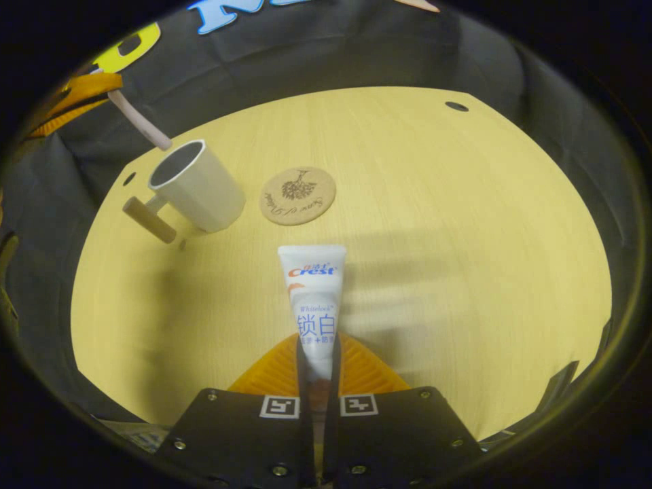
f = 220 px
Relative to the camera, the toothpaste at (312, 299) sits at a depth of 13.2 cm.
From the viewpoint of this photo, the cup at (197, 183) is 18.5 cm away.
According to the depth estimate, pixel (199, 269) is 22.9 cm from the camera.
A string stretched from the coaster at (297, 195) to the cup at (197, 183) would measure 11.6 cm.
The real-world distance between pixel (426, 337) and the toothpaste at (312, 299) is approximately 11.3 cm.
